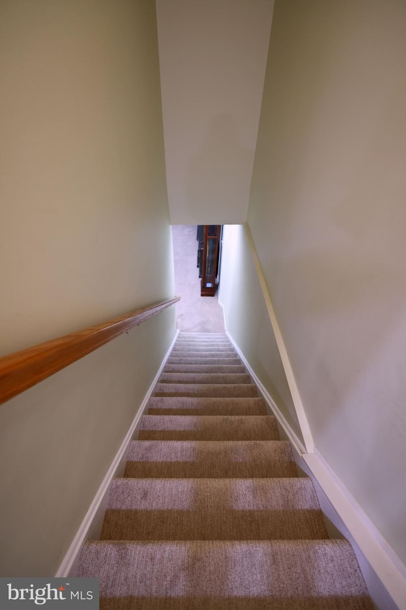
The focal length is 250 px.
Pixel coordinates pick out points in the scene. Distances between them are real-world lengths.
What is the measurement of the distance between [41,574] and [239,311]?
3.09m

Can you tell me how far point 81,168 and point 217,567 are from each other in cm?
140

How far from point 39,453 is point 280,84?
2490 millimetres

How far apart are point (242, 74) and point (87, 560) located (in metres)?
3.44

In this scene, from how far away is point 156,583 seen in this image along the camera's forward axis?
0.79 m

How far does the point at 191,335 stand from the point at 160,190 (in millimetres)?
3163

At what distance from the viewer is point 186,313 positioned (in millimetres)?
6395

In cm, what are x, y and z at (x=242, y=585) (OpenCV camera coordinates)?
(12, 89, 78)

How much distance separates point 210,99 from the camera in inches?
96.3

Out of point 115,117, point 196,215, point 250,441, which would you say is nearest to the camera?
point 115,117

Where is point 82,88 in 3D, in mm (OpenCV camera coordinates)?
(-403, -722, 822)

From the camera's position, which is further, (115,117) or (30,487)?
(115,117)

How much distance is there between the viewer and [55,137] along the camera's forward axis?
69 centimetres

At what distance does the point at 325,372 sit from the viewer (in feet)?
3.48

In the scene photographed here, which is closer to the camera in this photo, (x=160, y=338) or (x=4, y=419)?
(x=4, y=419)

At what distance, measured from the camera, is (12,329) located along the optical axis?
1.83ft

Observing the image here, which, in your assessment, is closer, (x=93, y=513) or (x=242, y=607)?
(x=242, y=607)

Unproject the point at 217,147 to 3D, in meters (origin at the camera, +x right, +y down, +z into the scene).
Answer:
(0.16, -1.76, 2.76)

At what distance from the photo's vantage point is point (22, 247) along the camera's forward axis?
581mm

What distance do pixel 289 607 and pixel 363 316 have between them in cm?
93

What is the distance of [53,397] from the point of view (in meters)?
0.71

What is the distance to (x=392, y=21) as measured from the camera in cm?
68

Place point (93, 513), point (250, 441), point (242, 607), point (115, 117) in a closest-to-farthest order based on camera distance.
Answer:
point (242, 607) → point (93, 513) → point (115, 117) → point (250, 441)
